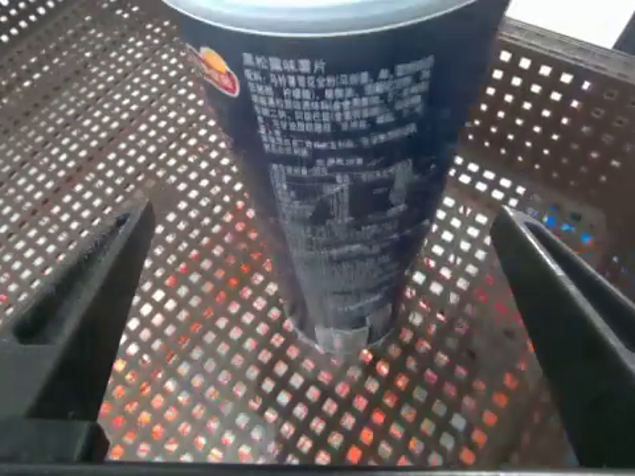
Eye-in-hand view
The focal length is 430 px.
<question>Along the viewing direction, how far away is the spot at pixel (259, 97)? Answer in a sentence.</question>
<answer>Seen from the camera, the spot at pixel (259, 97) lies at a depth of 4.1 inches.</answer>
<question>Which one is closer up, the spot at pixel (287, 443) or the chip can at (341, 172)? Answer in a sentence.</question>
<answer>Between the spot at pixel (287, 443) and the chip can at (341, 172), the one more in the foreground is the chip can at (341, 172).</answer>
<question>Out of the spot at pixel (3, 52) and the spot at pixel (273, 290), which one is the farther away? Answer in a sentence.</question>
<answer>Of the spot at pixel (3, 52) and the spot at pixel (273, 290), the one farther from the camera is the spot at pixel (3, 52).</answer>
<question>Give the depth of the spot at pixel (393, 83) relative to the camera. Answer in a sentence.</question>
<answer>The range from the camera to the spot at pixel (393, 83) is 3.8 inches.</answer>
<question>Please report the distance between the lens and the spot at pixel (269, 302). Answer in a sentence.</question>
<answer>The z-distance from the camera to the spot at pixel (269, 302) is 10.8 inches.</answer>
<question>Where along the depth axis is the spot at pixel (499, 300), counting from the camera? Answer in a sentence.</question>
<answer>The camera is separated from the spot at pixel (499, 300) by 10.4 inches.</answer>
<question>Next, the distance between the spot at pixel (3, 52) and the chip can at (341, 172). Answer in a sentence.</question>
<answer>The straight-line distance between the spot at pixel (3, 52) and the chip can at (341, 172) is 16.3 inches.</answer>
